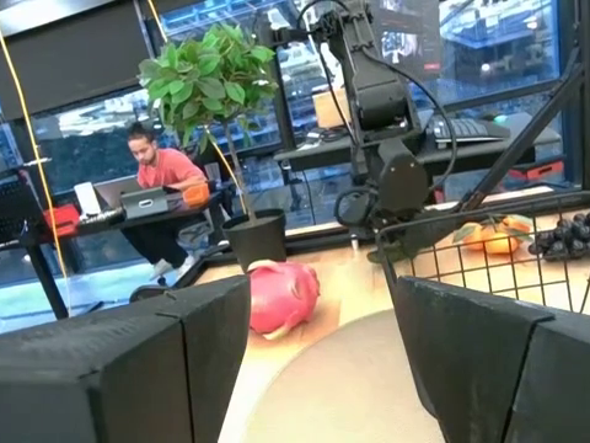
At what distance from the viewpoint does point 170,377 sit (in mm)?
60

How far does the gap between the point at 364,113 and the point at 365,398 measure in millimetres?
351

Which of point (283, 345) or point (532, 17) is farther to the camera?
point (532, 17)

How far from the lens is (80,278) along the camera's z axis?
160.78 inches

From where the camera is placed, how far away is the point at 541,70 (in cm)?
320.8

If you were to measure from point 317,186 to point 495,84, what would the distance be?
1673 mm

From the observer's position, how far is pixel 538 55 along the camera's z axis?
3.179m

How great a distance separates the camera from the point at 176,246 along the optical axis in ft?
11.468

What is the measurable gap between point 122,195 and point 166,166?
427 mm

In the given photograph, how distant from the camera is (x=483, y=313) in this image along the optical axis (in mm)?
73

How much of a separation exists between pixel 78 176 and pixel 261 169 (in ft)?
6.306

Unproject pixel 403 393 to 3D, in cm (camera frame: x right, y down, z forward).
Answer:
(10.5, 16.5, 38.1)

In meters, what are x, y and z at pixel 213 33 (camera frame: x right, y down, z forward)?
(-0.132, -0.302, 0.640)

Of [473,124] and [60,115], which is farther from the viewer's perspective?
[60,115]

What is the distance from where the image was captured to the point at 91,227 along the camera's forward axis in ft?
10.234

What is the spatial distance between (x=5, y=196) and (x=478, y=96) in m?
3.838

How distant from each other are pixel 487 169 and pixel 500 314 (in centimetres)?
124.1

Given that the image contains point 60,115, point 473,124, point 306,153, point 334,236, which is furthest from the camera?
point 60,115

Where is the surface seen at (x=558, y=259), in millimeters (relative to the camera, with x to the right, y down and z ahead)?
(375, 53, 565)

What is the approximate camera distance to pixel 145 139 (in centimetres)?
326.6

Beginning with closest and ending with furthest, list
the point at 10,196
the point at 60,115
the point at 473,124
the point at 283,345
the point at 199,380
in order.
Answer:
the point at 199,380
the point at 283,345
the point at 473,124
the point at 10,196
the point at 60,115

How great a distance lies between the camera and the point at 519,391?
0.065 metres
